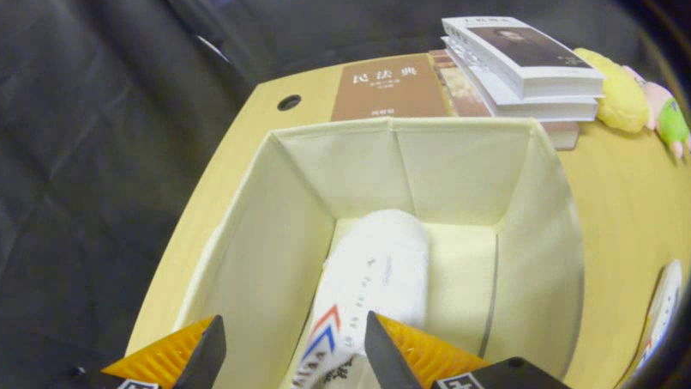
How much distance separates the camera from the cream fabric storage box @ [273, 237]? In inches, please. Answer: 8.3
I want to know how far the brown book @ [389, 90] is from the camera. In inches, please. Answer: 16.4
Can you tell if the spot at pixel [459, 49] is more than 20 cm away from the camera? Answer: yes
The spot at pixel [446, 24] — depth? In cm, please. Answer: 41.4
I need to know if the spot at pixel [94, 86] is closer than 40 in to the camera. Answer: yes
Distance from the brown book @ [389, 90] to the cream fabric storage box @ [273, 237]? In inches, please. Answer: 13.1
